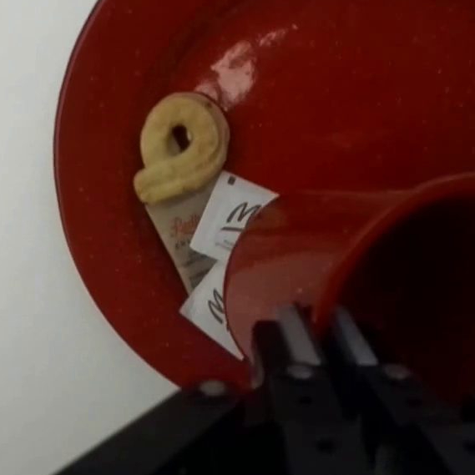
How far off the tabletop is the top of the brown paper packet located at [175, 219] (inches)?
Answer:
It reaches 0.9 inches.
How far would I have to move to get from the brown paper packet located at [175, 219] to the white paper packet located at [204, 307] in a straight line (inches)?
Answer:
Estimated: 1.8 inches.
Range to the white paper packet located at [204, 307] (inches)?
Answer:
It's about 12.1 inches away.
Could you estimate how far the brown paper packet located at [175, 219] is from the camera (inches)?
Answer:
The brown paper packet located at [175, 219] sits about 11.7 inches away.
